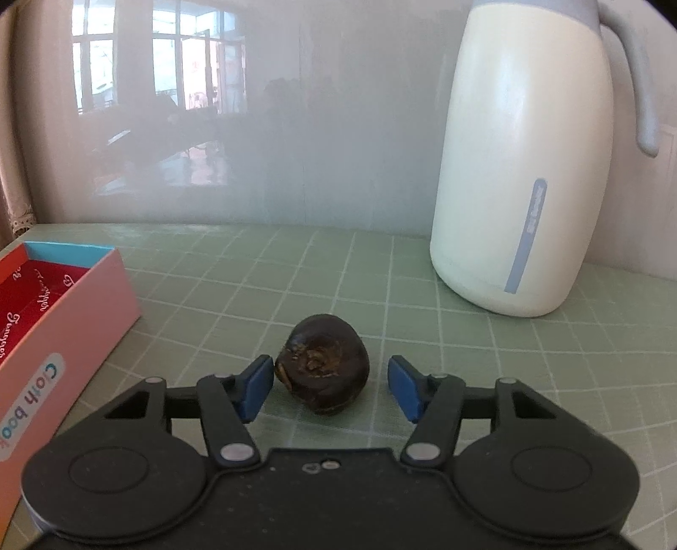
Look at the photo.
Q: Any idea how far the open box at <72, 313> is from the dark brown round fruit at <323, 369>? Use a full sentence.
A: The 3D distance between the open box and the dark brown round fruit comes to 15.6 cm.
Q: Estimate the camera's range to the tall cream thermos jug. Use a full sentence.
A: The distance between the lens and the tall cream thermos jug is 15.3 cm.
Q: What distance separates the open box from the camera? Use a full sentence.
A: From where the picture was taken, the open box is about 14.5 cm away.
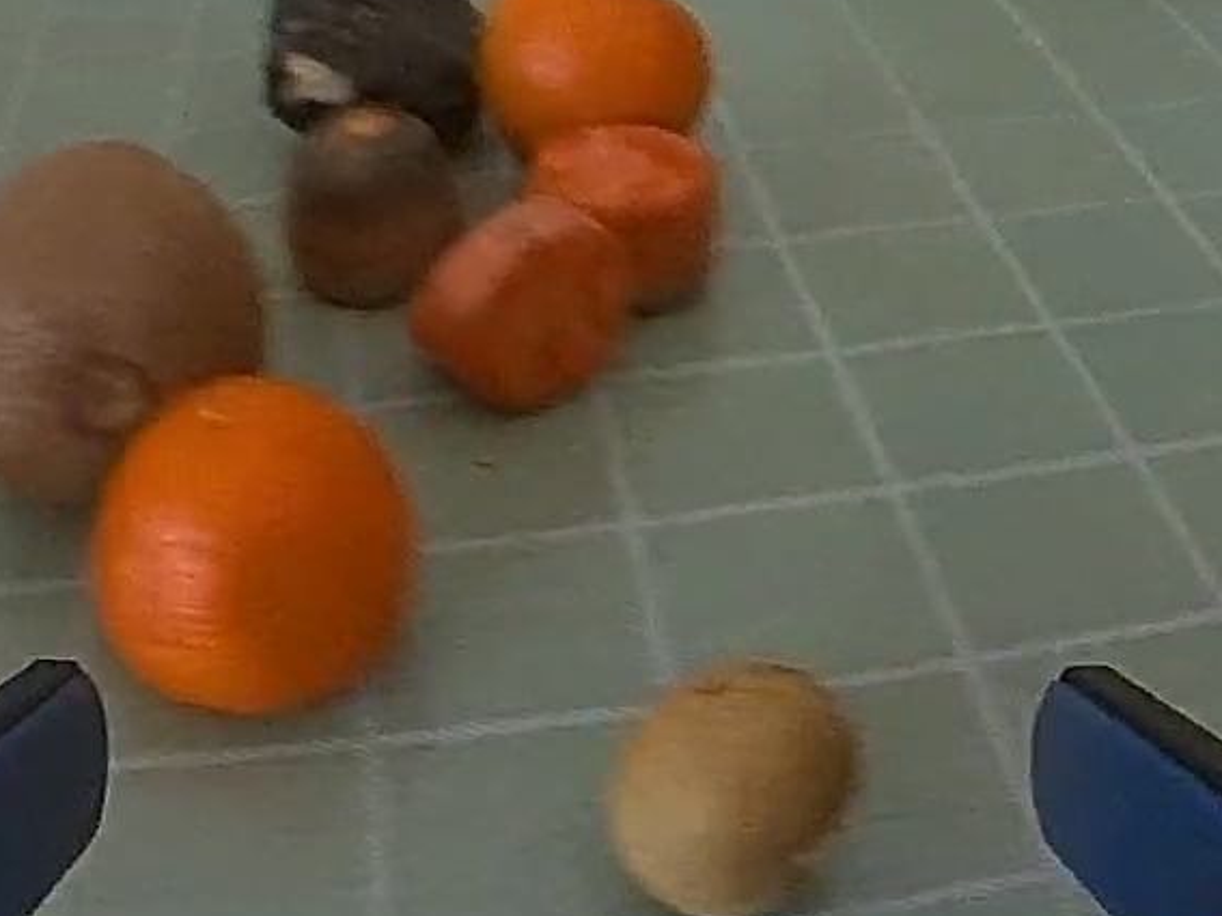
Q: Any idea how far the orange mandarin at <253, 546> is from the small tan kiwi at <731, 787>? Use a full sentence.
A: The 3D distance between the orange mandarin and the small tan kiwi at <731, 787> comes to 6.2 cm.
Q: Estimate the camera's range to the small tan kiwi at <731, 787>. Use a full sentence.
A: The distance between the lens and the small tan kiwi at <731, 787> is 15.9 cm.
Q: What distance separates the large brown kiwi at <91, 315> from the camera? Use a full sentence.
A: From where the picture was taken, the large brown kiwi at <91, 315> is about 20.9 cm away.
